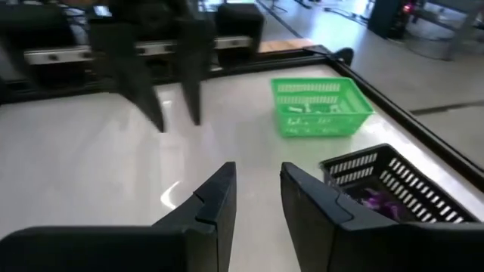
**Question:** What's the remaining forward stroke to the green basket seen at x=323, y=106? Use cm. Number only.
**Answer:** 36.7

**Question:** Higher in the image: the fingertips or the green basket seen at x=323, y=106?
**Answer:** the green basket seen at x=323, y=106

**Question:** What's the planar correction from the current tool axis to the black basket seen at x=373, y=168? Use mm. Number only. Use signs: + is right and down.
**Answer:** +173, +108

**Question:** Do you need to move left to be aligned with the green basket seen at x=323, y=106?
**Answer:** no

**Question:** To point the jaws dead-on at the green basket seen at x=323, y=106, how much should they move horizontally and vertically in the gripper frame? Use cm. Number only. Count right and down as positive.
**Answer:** +14.8, +6.2

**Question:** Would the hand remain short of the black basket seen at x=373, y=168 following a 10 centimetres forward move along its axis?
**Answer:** yes

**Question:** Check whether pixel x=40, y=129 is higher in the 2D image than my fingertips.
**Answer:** yes

